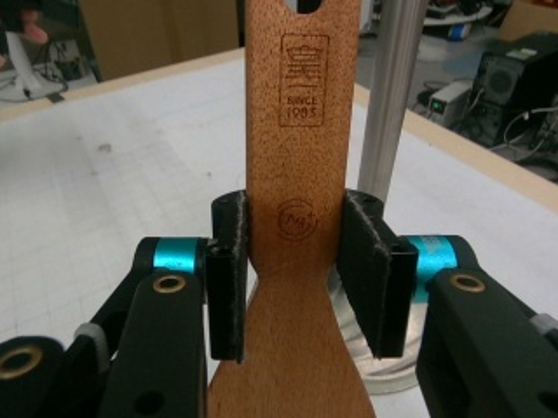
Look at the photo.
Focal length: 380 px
viewer distance to the spot at pixel (103, 63) = 71.3 inches
viewer distance to the spot at pixel (183, 152) = 18.1 inches
viewer distance to the spot at pixel (232, 283) = 2.7 inches
viewer distance to the spot at pixel (180, 361) = 1.9 inches
viewer distance to the spot at pixel (299, 227) = 3.5 inches
viewer distance to the spot at pixel (429, 32) = 105.9 inches
